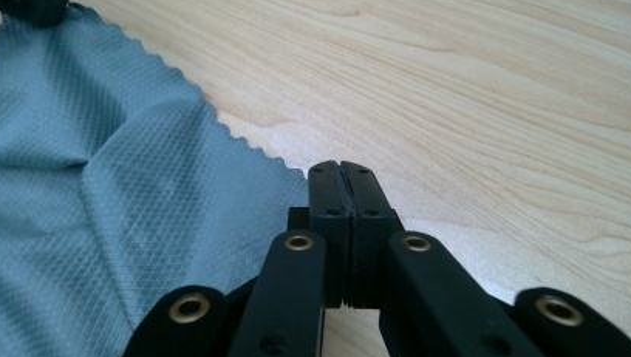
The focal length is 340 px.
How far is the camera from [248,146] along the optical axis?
16.7 cm

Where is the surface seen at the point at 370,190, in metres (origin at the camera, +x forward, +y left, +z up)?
(0.093, -0.015, -0.003)

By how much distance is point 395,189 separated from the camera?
0.158 metres

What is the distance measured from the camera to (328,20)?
217 millimetres

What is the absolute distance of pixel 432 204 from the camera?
0.507 feet

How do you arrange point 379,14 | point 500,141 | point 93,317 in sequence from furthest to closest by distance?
point 379,14
point 500,141
point 93,317

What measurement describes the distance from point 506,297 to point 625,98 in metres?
0.138

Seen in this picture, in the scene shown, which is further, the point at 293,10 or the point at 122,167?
the point at 293,10

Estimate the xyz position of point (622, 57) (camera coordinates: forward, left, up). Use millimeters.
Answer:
(197, -179, 70)

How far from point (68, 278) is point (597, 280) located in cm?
21.5

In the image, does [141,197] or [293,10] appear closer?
[141,197]

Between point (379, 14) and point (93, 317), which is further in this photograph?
point (379, 14)

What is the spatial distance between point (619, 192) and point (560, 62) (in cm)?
8.4

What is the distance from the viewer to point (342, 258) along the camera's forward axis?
82 mm

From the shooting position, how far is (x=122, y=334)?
0.111 meters

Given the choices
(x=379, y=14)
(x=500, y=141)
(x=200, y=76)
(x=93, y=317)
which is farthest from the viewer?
(x=379, y=14)

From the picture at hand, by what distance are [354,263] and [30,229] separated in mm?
149

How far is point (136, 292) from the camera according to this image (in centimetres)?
11.4

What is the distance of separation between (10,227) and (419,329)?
0.174 meters

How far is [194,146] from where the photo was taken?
16.6cm

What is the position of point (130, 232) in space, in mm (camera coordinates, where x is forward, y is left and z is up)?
(126, 70, -21)

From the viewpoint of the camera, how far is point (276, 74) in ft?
0.639

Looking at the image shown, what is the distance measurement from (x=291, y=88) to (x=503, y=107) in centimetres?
11.5
